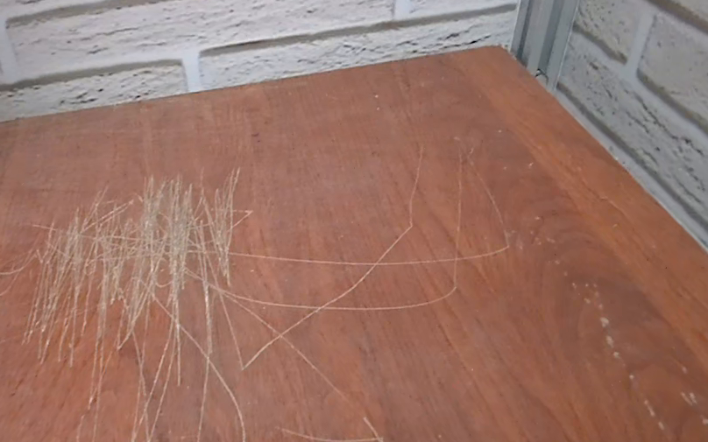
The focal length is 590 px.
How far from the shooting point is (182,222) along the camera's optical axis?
0.337 metres

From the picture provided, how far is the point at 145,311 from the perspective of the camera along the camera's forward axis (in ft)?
0.935

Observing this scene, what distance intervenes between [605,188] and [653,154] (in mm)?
89

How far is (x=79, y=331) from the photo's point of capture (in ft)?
0.902

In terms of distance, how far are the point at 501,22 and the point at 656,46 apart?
128 mm

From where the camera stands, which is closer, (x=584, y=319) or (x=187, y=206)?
(x=584, y=319)

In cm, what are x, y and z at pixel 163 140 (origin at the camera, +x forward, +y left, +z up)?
(40.5, 13.6, 5.2)

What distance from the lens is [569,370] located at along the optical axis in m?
0.265

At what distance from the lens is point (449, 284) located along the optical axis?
0.302 meters

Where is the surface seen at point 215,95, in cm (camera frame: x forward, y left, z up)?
(45.0, 10.9, 8.8)

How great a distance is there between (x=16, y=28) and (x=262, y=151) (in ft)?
0.663

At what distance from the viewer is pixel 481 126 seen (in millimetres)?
412

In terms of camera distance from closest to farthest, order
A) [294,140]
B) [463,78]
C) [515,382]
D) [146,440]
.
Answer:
[146,440], [515,382], [294,140], [463,78]

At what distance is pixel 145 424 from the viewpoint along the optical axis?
237 mm

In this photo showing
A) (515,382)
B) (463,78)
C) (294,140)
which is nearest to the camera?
(515,382)

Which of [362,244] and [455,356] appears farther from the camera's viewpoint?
[362,244]

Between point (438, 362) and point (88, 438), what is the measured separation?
0.156 meters

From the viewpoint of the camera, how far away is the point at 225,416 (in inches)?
9.50

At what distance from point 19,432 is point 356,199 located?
213 mm

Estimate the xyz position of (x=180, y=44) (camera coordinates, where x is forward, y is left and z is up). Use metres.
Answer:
(0.453, 0.136, 0.126)

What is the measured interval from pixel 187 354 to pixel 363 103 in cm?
23.3

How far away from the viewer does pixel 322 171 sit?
1.229ft
